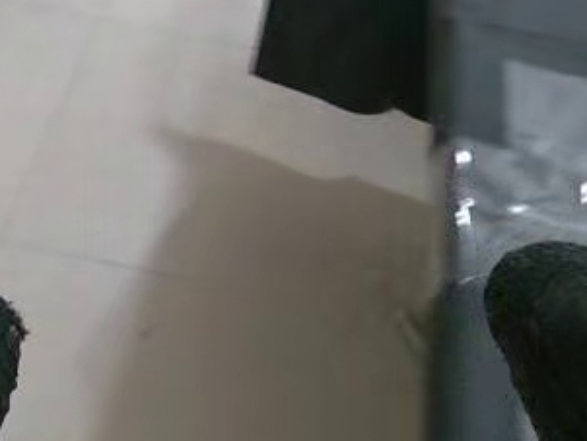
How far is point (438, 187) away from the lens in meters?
0.291

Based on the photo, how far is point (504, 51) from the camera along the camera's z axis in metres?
0.330

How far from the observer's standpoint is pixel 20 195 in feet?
3.476

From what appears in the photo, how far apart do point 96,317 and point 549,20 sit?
29.11 inches

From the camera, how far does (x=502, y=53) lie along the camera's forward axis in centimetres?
32.8

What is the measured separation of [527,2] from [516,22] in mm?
17

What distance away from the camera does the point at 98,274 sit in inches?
39.75

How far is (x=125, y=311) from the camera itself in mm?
982

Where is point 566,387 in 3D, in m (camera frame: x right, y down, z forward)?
(0.029, 0.018, 0.089)

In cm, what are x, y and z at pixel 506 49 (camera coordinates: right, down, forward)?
(8.4, -6.8, 33.1)

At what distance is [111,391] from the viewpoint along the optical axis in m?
0.908

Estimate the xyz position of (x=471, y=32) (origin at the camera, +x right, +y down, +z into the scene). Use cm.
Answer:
(7.1, -7.7, 33.5)

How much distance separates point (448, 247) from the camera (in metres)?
0.261

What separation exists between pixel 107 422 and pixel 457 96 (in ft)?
2.275

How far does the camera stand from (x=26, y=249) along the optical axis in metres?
1.004
